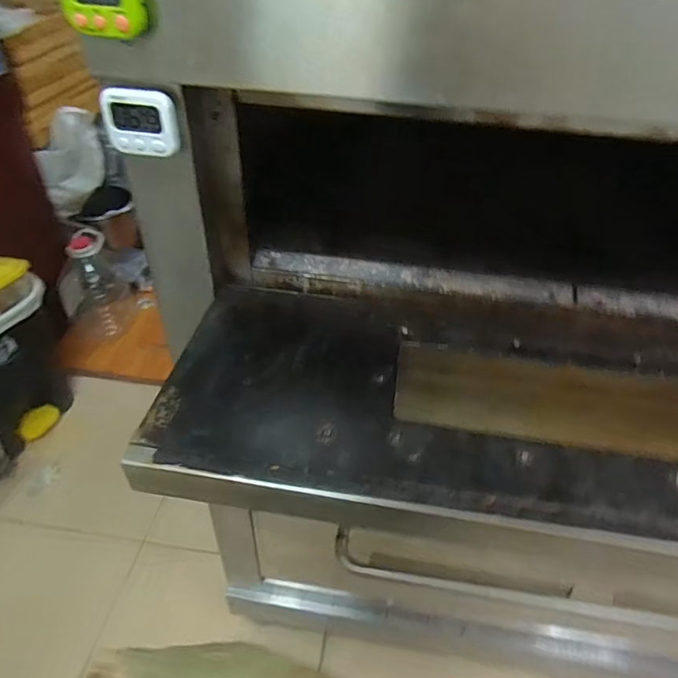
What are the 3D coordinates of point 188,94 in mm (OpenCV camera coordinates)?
(-155, -252, 485)

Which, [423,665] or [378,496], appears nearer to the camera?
[378,496]

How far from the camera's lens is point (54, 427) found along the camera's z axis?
181.2cm

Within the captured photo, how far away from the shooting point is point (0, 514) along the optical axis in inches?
65.59

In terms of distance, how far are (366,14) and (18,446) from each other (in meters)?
1.724

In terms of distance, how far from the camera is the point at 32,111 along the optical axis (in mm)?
1873

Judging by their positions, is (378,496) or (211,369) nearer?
(378,496)

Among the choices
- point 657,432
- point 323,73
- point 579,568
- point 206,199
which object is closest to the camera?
point 657,432

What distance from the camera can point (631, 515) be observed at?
0.439 meters

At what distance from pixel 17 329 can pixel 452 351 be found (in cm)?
150.8

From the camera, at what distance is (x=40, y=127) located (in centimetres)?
193.9

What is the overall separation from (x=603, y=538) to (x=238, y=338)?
39.9 cm

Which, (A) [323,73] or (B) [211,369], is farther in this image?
(A) [323,73]

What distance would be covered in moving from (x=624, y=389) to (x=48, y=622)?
2011mm

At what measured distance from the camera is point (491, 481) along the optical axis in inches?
18.07

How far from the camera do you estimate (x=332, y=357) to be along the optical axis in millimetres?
553

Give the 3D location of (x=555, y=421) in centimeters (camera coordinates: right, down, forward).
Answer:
(22.4, 8.3, 51.7)

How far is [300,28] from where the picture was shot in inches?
33.94

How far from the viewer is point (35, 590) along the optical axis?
5.835 feet

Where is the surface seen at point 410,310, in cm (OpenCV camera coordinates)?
(9.1, -3.9, 62.5)

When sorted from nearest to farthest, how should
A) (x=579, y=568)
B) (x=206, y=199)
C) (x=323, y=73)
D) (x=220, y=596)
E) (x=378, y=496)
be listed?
(x=378, y=496), (x=206, y=199), (x=323, y=73), (x=579, y=568), (x=220, y=596)

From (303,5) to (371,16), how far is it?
4.92 inches

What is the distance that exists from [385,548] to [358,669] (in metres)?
0.387
